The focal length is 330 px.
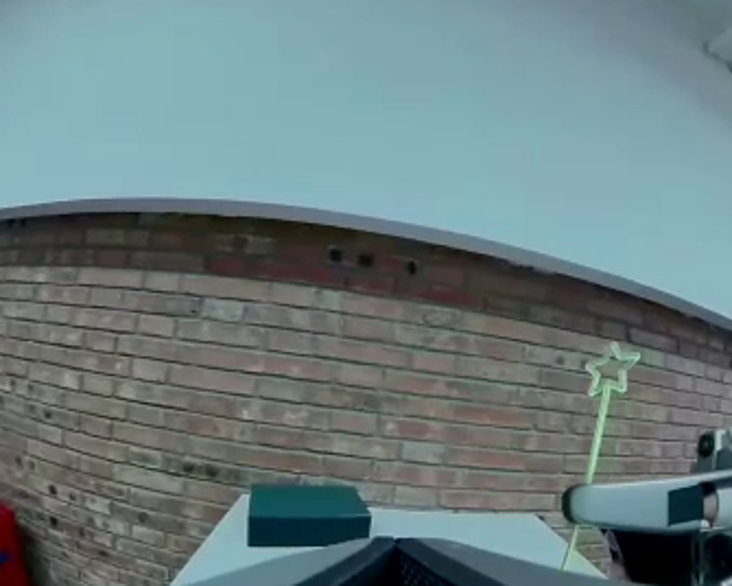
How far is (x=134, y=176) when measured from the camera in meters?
0.718

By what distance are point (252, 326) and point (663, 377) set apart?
4.077 feet

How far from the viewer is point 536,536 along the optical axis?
0.580 metres

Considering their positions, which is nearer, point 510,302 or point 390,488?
point 390,488

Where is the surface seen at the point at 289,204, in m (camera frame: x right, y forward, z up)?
(-0.160, 0.711, 0.190)

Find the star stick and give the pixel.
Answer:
(601, 412)

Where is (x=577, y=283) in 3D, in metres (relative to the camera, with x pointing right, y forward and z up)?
(0.597, 0.854, 0.053)

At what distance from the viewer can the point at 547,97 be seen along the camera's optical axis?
0.810 meters

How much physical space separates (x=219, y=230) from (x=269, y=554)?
758 millimetres

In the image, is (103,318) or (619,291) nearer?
(103,318)

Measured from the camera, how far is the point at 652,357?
0.822m

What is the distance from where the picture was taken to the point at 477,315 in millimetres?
820

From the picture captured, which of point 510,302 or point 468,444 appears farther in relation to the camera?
point 510,302

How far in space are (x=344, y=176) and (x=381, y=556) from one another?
733 mm

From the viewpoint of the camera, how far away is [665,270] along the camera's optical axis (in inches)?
28.89

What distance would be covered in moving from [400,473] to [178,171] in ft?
2.934

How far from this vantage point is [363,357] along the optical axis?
2.581ft

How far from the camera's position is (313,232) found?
847 mm
